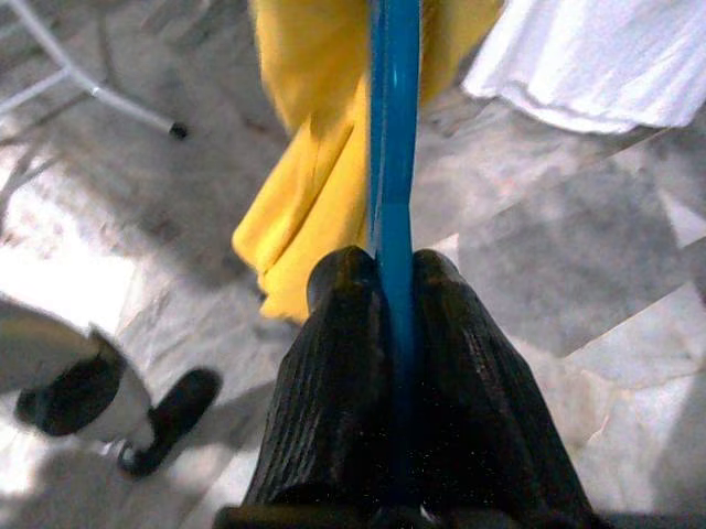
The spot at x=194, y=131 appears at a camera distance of 965 mm.
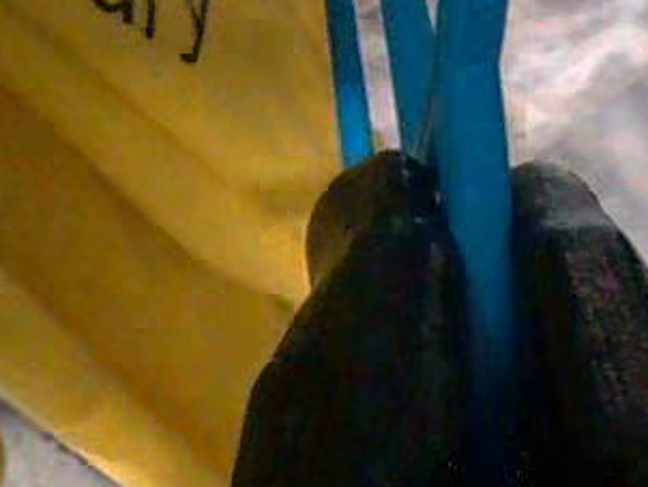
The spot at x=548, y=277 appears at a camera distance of 72 mm.
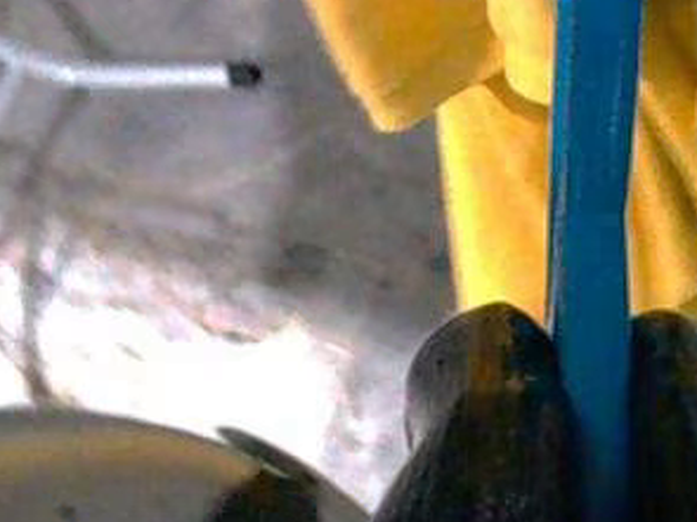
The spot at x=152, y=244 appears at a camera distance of 1044 mm.
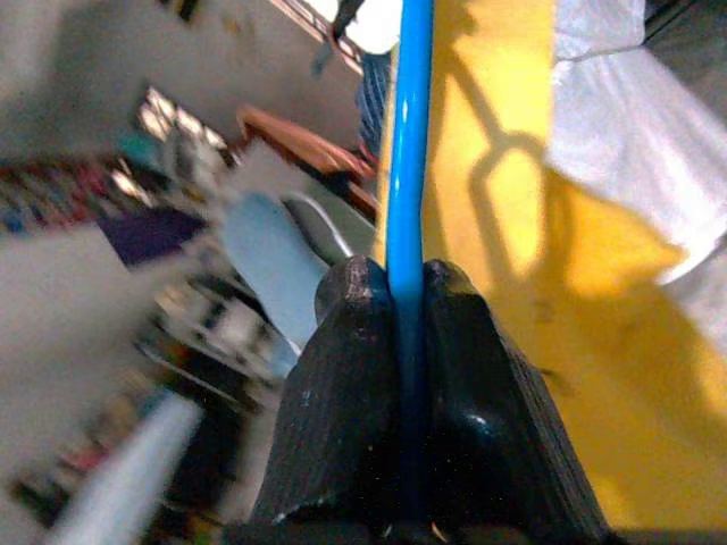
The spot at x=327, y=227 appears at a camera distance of 1109 mm.
